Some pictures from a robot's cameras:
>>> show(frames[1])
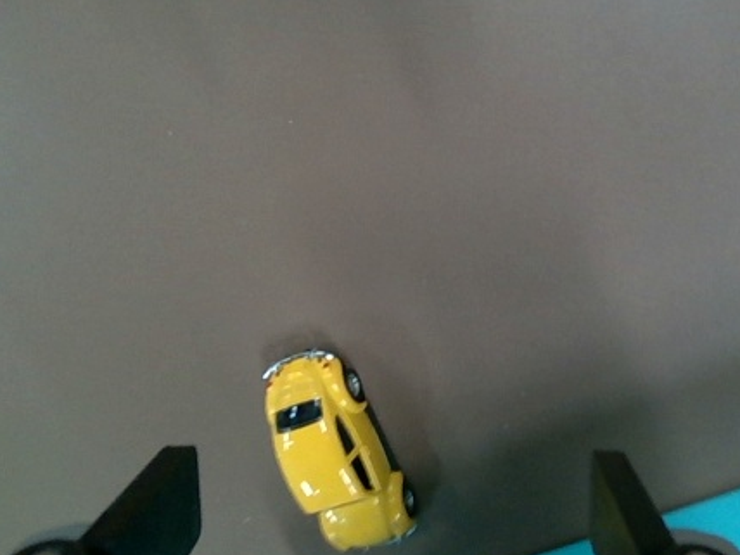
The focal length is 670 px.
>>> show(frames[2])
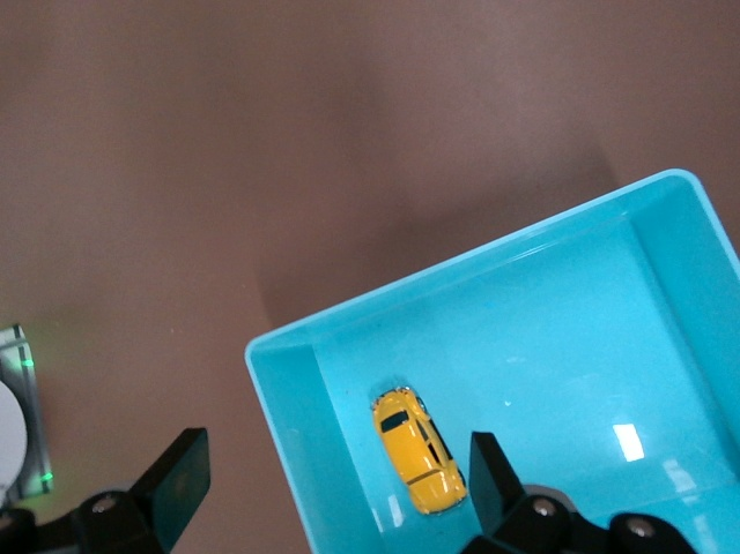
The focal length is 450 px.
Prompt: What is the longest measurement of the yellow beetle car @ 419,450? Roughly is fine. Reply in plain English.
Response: The true length of the yellow beetle car @ 419,450, not its pixel size, is 10 cm.

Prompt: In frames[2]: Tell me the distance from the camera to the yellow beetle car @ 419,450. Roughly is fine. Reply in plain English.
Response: The distance from the camera to the yellow beetle car @ 419,450 is 36 cm.

